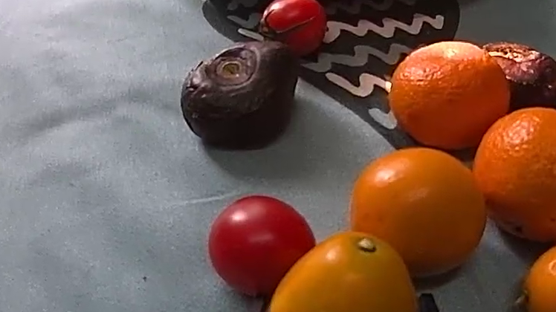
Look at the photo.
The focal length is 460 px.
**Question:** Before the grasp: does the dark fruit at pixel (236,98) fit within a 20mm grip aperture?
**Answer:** No.

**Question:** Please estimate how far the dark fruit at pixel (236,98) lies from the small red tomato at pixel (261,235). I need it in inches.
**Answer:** 2.4in.

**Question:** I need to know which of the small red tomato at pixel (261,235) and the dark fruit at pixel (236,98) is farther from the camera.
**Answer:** The dark fruit.

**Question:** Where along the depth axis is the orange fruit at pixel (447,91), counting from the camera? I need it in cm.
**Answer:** 14.9cm.

